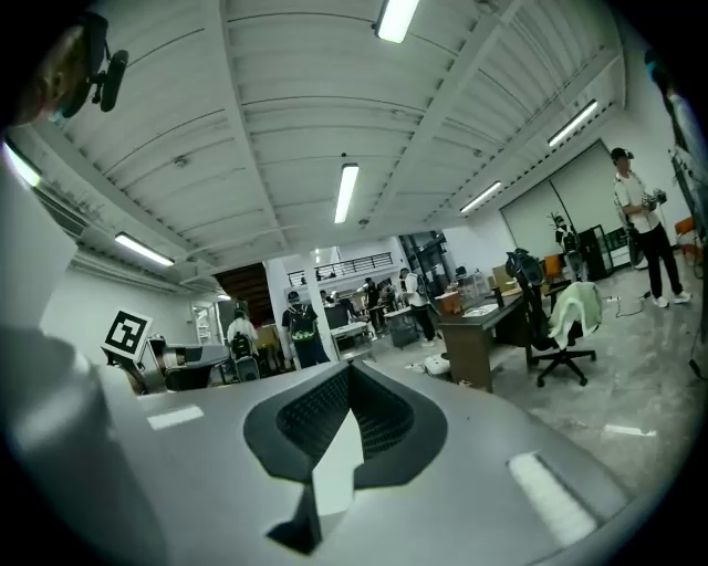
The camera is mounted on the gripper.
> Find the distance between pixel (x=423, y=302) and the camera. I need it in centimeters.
311.5 cm.
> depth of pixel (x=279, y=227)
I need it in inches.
101.1 in.
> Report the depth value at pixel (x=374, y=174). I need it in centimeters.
221.5 cm.
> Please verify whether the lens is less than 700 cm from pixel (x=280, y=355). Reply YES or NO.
YES.
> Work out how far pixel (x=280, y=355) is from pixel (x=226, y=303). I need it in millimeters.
1689 mm.
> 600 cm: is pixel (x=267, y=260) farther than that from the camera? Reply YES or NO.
NO.
